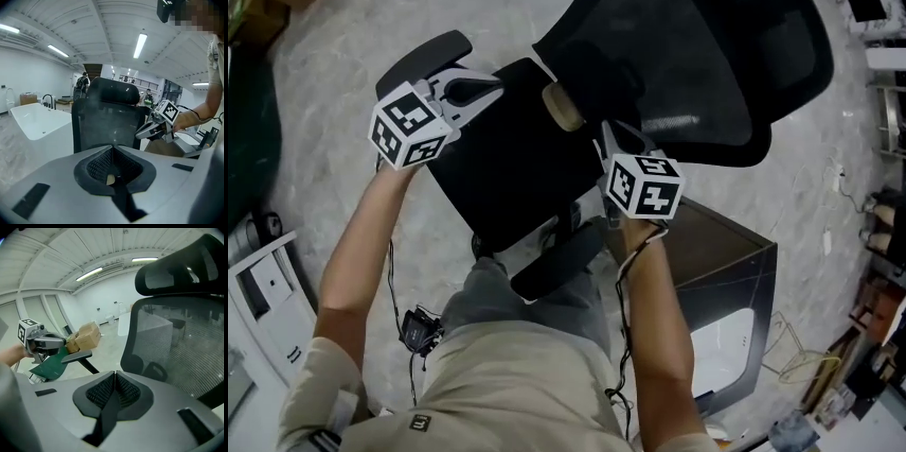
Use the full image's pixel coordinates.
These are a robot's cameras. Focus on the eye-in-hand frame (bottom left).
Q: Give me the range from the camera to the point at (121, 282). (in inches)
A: About 116.8 inches
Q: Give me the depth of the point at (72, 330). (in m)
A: About 3.123 meters
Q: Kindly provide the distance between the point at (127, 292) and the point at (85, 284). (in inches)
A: About 96.4 inches
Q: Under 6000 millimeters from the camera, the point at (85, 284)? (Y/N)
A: Y
